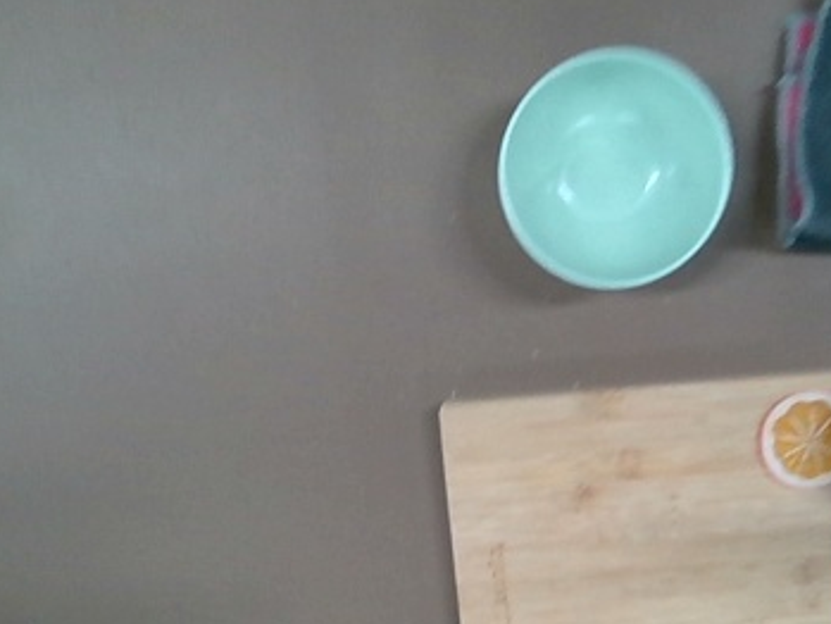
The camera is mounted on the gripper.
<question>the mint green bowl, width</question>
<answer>The mint green bowl is approximately 0.124m in width.</answer>
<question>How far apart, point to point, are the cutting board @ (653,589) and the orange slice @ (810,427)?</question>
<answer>From the cutting board @ (653,589) to the orange slice @ (810,427) it is 0.133m.</answer>
